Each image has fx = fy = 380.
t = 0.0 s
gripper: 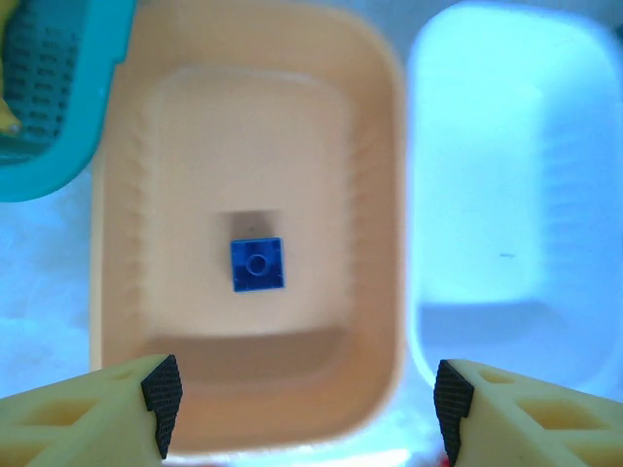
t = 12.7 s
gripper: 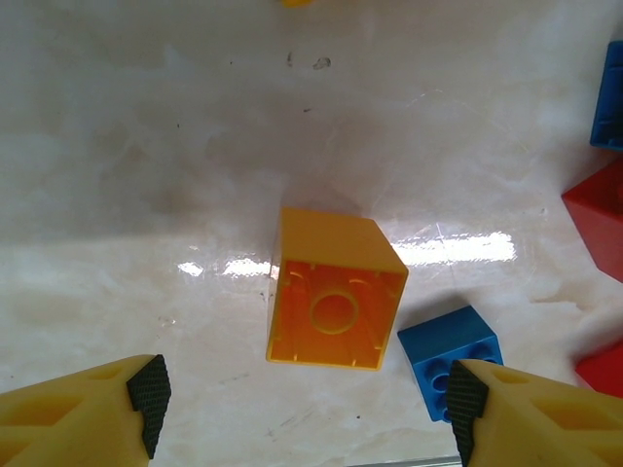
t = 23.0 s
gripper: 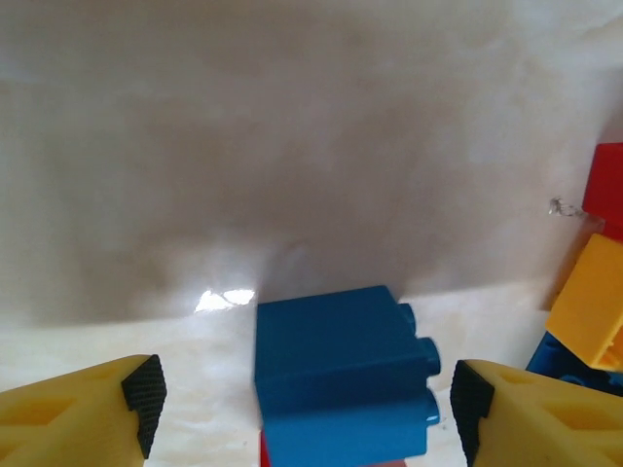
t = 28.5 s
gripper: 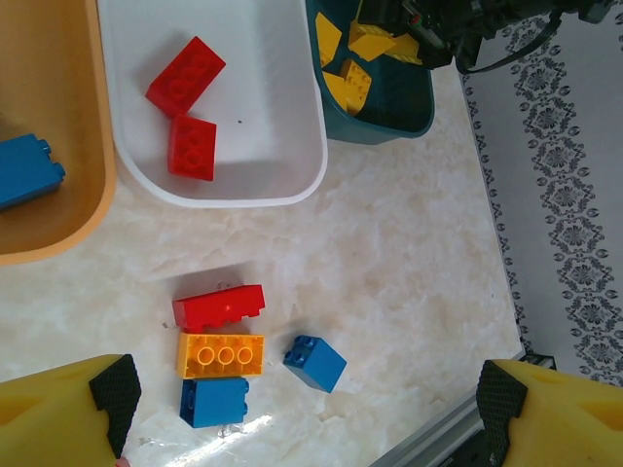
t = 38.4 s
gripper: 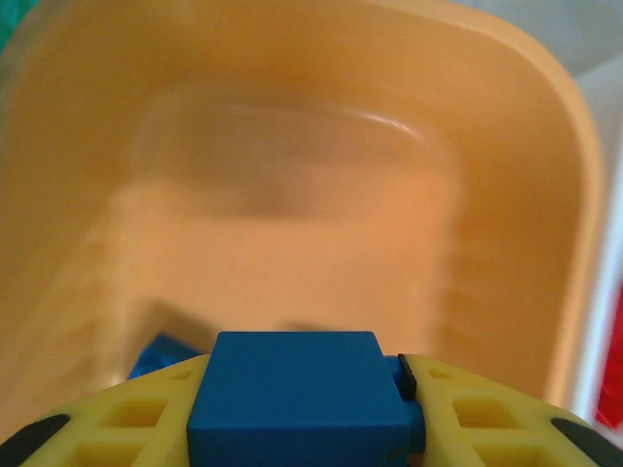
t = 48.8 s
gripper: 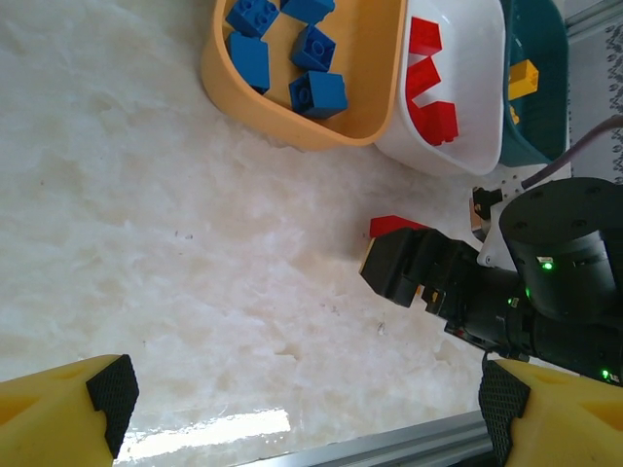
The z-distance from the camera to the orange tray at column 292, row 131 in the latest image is 303 mm.
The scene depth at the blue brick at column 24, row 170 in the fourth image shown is 224 mm.
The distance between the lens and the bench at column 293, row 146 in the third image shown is 94 mm.
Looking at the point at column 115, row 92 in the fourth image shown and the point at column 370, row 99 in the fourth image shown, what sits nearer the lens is the point at column 115, row 92 in the fourth image shown.
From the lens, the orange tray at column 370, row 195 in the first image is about 247 mm away.
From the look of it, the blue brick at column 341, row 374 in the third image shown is 82 mm from the camera.
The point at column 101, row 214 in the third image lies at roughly 96 mm from the camera.
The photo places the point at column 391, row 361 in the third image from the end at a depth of 417 mm.
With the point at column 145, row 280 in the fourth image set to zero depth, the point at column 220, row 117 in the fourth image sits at 50 mm.
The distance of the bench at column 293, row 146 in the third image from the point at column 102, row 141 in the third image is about 45 mm.
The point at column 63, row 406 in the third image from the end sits 67 mm from the camera.
